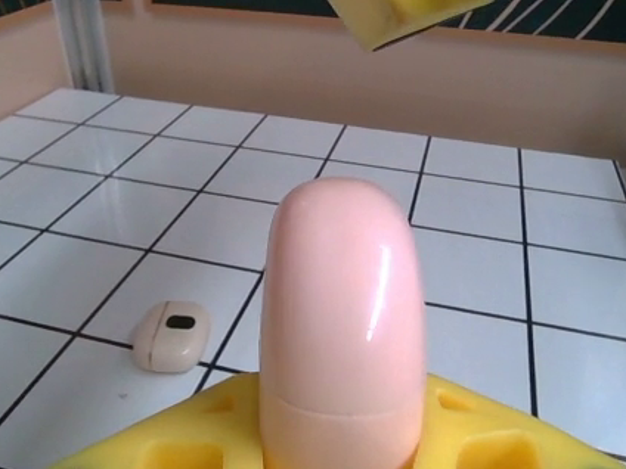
120 mm: is the charging case near (335, 342) farther than that from the camera?
no
40 mm: is the surface at (360, 217) farther than that from the camera?
yes
100 mm: is the surface at (291, 322) farther than that from the camera?
no
160 mm: is the surface at (81, 401) farther than that from the camera?
yes
250 mm: is the surface at (139, 254) farther than that from the camera?
yes
29 mm: is the surface at (375, 462) farther than that from the camera?
yes
I'd like the distance from the camera to the surface at (232, 350). (Unit: mm)
about 392 mm
I want to know how far the surface at (536, 157) is from the camera. (Unit: mm)
about 630 mm
